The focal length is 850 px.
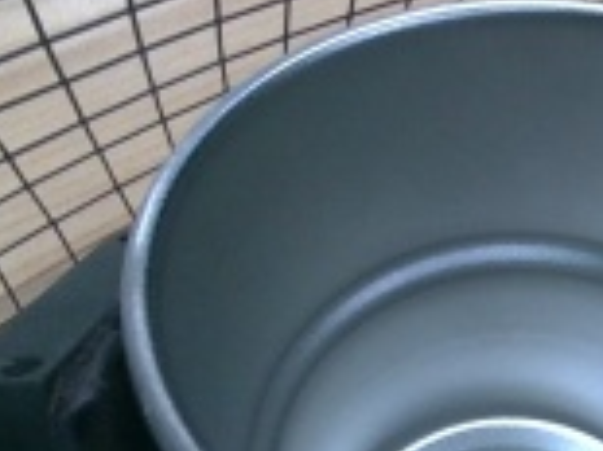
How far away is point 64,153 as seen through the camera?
0.20m

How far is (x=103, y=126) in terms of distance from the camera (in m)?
0.20

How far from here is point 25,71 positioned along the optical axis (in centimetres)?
20.7

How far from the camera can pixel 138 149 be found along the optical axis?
0.20 meters

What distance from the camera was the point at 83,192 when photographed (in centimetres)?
19.3
